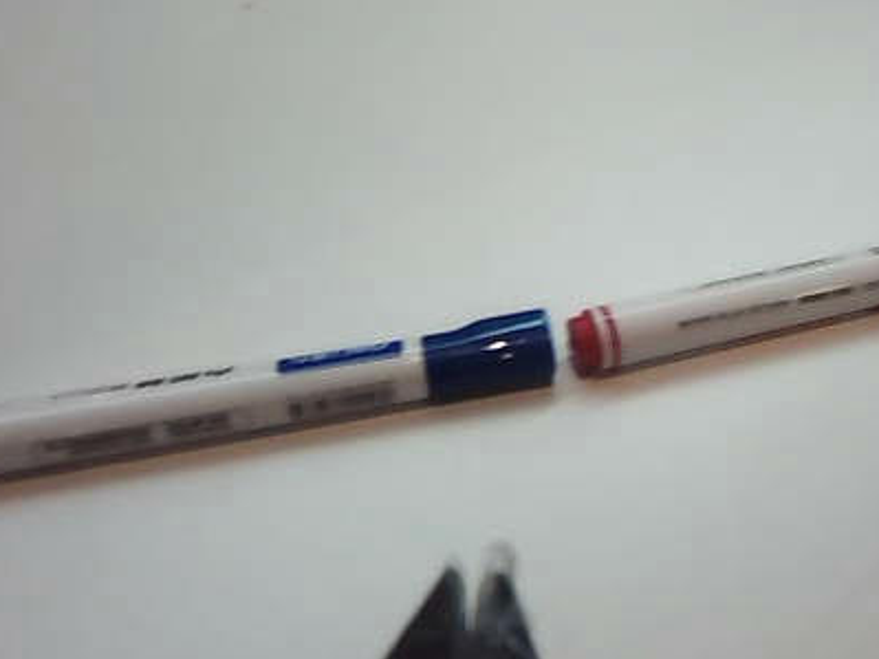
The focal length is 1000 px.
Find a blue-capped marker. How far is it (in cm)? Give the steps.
Pixel: (494, 355)
Edges: (218, 366), (231, 439)
Apparent span = sqrt((231 - 218)**2 + (439 - 366)**2) = 74 px
Actual span ~ 1.7 cm
Depth = focal length * actual span / apparent span = 1000 * 1.7 / 74 = 23.0 cm
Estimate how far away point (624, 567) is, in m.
0.208
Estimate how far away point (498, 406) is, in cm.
23.7
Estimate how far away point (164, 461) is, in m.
0.226
